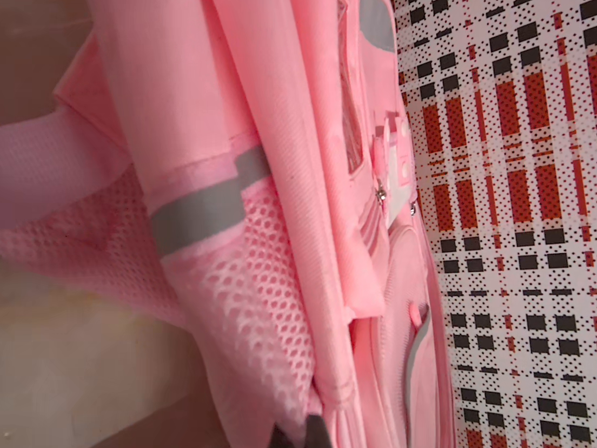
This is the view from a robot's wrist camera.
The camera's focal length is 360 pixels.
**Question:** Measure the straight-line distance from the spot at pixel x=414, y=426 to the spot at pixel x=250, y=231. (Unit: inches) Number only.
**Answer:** 8.9

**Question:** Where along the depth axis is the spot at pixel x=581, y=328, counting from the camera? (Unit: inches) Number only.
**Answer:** 19.1

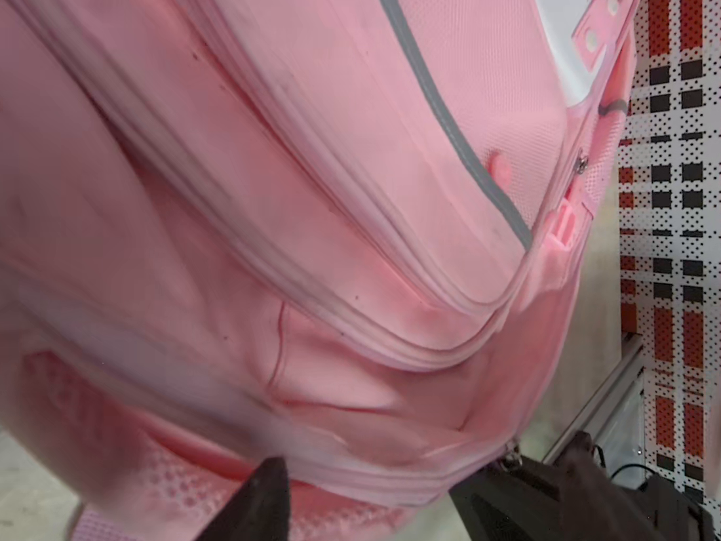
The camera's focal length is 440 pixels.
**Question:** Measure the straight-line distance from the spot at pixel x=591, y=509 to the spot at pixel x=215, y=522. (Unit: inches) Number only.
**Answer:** 2.6

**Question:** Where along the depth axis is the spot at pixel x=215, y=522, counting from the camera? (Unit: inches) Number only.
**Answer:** 3.2

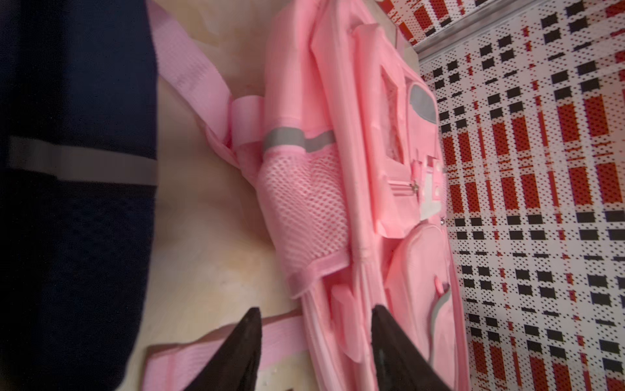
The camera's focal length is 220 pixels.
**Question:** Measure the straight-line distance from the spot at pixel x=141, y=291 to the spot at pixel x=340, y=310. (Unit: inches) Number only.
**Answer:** 3.8

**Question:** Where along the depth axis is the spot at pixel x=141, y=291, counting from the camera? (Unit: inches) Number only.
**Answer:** 3.5

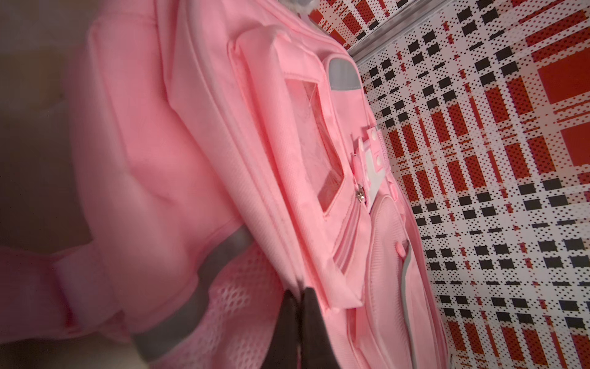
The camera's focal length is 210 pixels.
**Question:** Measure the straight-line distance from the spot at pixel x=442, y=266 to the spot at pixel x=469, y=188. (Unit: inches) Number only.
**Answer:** 7.7

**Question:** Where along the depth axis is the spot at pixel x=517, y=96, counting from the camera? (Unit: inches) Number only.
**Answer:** 16.2

